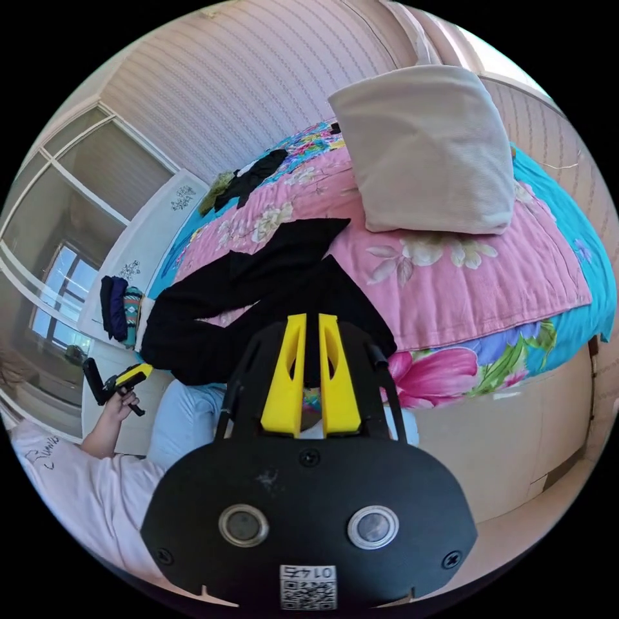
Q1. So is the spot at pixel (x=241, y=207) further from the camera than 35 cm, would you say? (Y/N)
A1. Y.

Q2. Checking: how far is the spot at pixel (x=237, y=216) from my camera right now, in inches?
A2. It's 32.0 in away.

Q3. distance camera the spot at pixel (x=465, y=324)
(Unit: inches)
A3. That's 8.8 in.

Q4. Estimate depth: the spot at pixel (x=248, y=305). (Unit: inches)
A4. I'd say 18.4 in.

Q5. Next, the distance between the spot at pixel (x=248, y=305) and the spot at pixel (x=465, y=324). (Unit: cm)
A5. approx 47.7 cm

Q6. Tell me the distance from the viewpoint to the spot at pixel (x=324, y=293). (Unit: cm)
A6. Depth: 34.6 cm.

